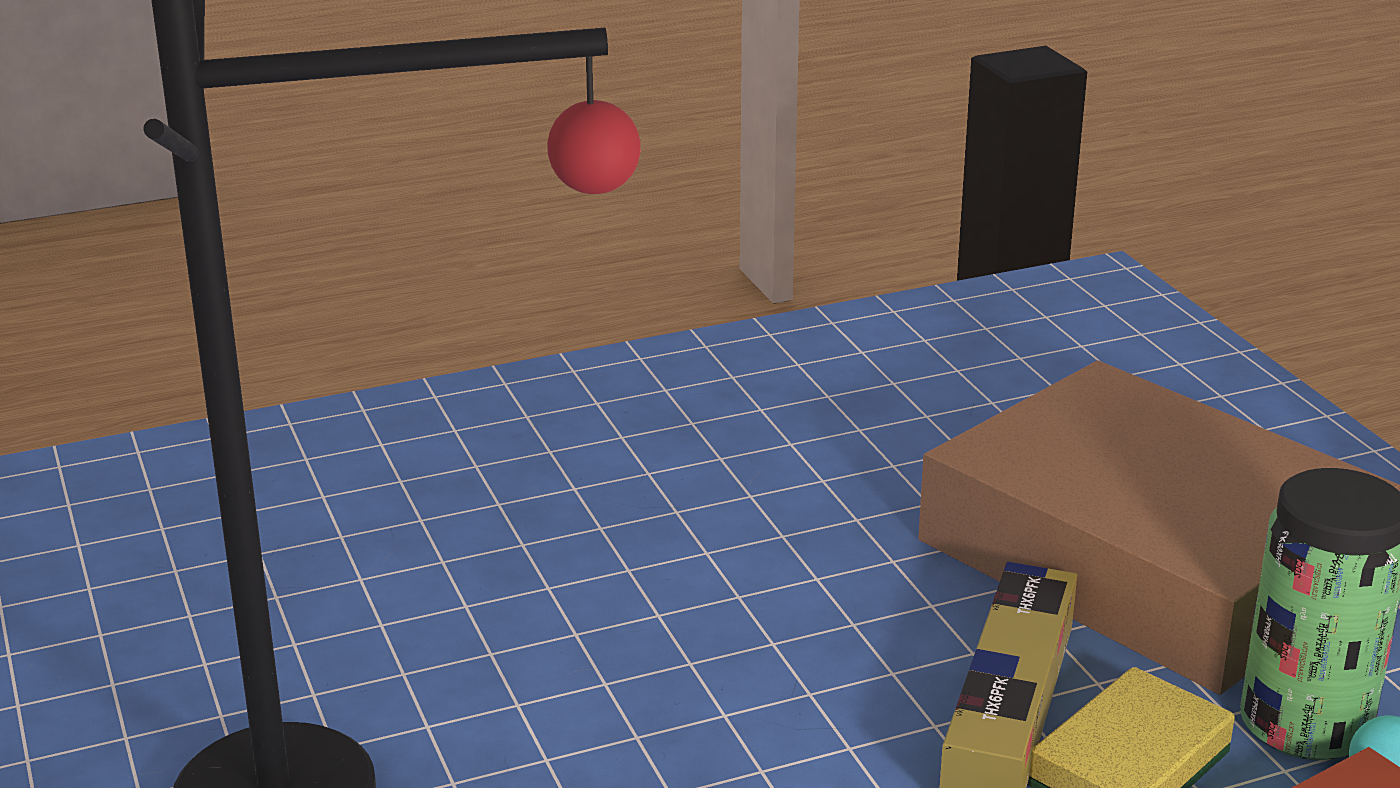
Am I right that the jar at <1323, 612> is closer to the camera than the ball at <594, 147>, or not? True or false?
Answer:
false
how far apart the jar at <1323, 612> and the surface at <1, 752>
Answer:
I'd say 71.6 centimeters.
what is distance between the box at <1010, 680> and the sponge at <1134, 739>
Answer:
Estimated: 7.2 centimeters.
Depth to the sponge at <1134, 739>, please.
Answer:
Roughly 109.4 centimeters.
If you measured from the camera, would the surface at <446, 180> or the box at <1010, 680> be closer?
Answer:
The box at <1010, 680> is closest.
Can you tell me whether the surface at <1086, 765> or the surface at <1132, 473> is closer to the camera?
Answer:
That's the surface at <1086, 765>.
